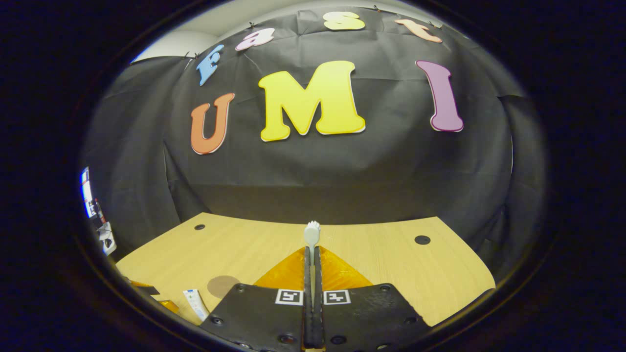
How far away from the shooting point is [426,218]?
18.17 inches

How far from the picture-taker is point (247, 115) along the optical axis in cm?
51.7

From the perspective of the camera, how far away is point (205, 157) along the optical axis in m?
0.573

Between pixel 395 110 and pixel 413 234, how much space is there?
44.6cm

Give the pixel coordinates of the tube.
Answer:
[196,303]

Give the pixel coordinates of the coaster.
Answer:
(223, 286)

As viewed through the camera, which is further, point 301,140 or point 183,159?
point 183,159

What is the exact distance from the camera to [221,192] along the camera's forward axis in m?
0.577

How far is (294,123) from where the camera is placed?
49.0 centimetres

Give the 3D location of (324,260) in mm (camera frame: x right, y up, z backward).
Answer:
(8, -75, -114)

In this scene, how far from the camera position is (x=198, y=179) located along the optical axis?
596mm

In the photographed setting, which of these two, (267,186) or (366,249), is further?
(267,186)

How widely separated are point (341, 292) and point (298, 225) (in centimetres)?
49.9

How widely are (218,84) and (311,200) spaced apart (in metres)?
0.774

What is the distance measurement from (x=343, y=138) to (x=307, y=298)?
463 millimetres

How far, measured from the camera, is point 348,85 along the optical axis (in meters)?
0.425

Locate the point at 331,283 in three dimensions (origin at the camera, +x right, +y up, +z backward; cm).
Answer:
(1.1, -7.6, -8.1)

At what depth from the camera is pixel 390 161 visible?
0.433m

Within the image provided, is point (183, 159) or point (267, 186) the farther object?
point (183, 159)
